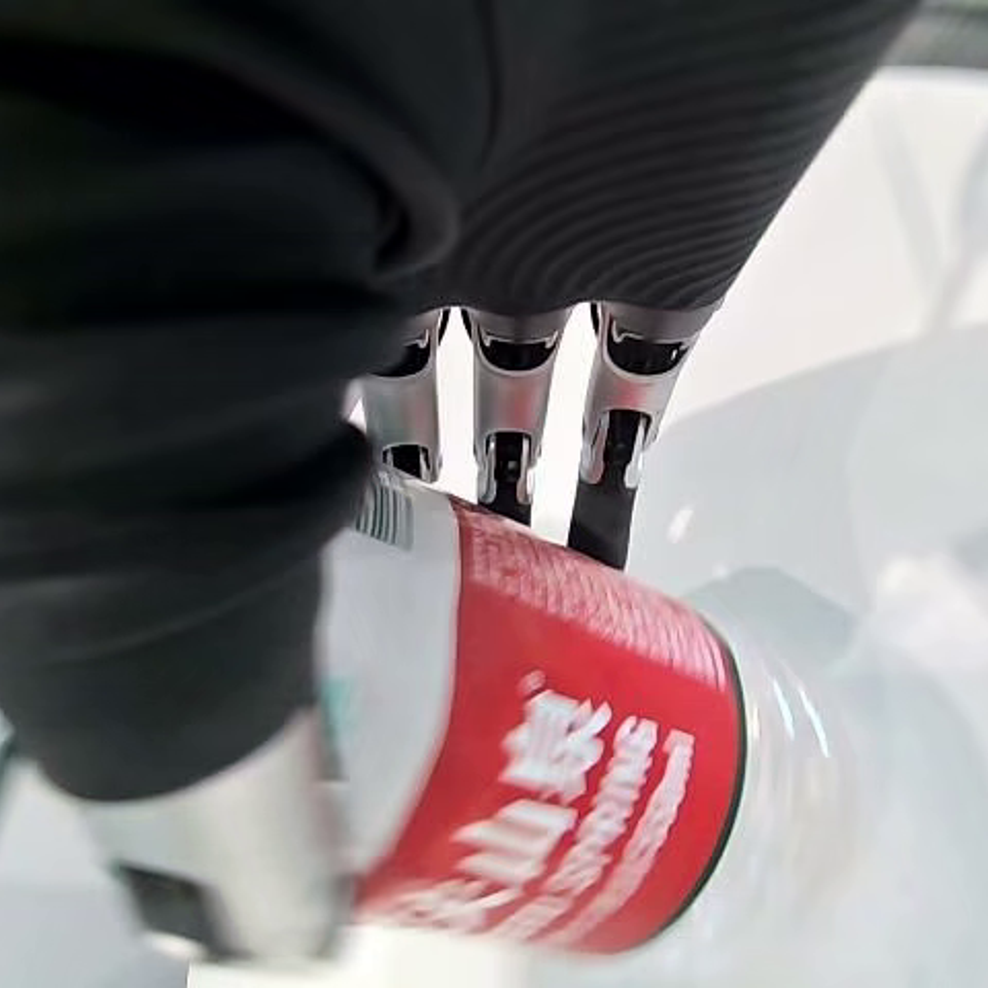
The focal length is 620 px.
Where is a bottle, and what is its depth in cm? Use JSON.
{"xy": [585, 772], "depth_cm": 9.3}
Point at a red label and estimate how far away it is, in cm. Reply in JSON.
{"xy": [571, 818], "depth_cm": 9.3}
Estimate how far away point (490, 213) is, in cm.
6.3
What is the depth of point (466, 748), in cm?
8.6
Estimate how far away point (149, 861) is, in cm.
6.7
